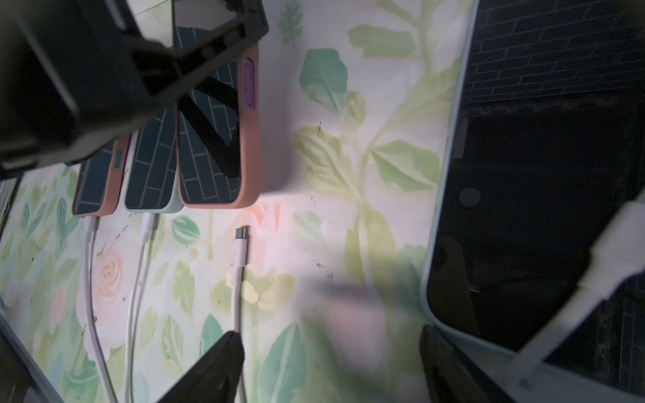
For the jaws to point directly at the phone at (101, 168), the camera frame direction is up.
Measured left/right from the fingertips, the phone at (101, 168) sits 22.9cm left.
The range from the camera to the phone at (101, 168) is 23.0cm.
